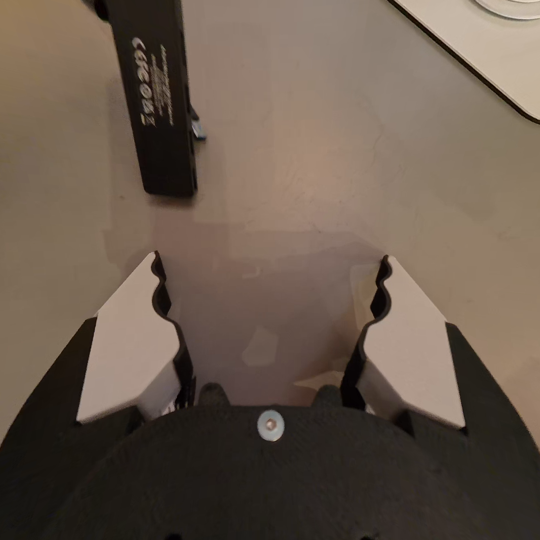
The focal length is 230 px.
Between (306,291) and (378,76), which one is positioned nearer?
(306,291)

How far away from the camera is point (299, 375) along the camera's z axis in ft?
0.429

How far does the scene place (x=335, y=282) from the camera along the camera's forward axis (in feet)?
0.463

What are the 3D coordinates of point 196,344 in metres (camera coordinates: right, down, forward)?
(-0.043, 0.044, 0.134)

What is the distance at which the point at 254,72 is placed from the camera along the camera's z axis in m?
0.170

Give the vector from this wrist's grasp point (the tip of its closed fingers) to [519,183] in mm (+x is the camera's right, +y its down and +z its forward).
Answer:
(168, -44, 0)

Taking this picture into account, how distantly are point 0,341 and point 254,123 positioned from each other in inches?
8.28

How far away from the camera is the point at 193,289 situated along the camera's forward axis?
140 mm

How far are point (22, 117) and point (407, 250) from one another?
28.2cm

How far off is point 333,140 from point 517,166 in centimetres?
12.6

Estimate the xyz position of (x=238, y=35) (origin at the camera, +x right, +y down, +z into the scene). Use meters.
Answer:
(-0.025, -0.183, 0.176)

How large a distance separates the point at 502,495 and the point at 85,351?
0.106 metres

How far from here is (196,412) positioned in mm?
52

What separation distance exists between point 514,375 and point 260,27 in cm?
29.5

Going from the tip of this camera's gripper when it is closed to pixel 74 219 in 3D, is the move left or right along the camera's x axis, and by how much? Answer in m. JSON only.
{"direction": "left", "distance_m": 0.128}

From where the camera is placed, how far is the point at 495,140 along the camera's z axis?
159 mm

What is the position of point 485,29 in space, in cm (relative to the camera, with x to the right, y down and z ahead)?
(16.4, -18.3, 17.2)

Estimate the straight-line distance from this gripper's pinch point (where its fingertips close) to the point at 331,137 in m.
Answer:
0.089

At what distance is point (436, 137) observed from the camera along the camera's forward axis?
0.160 m

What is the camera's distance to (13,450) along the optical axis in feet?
0.159

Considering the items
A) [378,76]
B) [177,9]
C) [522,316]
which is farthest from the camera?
[378,76]

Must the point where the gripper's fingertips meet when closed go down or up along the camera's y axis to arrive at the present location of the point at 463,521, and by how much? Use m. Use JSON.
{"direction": "down", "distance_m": 0.057}

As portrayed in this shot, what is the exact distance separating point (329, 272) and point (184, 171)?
0.107 meters

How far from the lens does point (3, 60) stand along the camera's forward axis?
0.171 meters

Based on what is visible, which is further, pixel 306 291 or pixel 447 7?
pixel 447 7

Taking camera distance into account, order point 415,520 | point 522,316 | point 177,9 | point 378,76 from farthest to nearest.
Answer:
1. point 378,76
2. point 522,316
3. point 177,9
4. point 415,520

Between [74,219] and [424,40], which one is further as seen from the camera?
[424,40]
